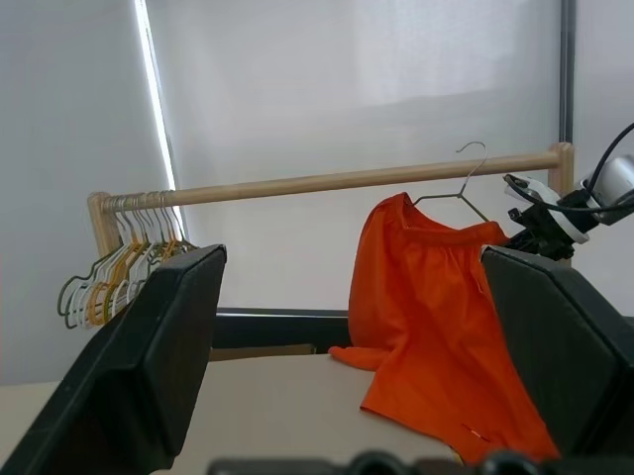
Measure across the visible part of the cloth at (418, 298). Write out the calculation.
Physical span ≈ 35.8 cm
Edges: (393, 195), (455, 448)
Span in the image = √((455 − 393)² + (448 − 195)²) = 260 px
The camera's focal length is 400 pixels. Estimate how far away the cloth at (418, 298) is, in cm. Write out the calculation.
Depth = focal length × physical span / span in the image = 400 × 35.8 / 260 = 55.1 cm
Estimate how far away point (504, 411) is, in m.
0.493
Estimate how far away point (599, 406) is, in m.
0.064
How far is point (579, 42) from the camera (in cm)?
106.4
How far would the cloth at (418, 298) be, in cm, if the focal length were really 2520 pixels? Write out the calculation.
Depth = focal length × physical span / span in the image = 2520 × 35.8 / 260 = 347.0 cm
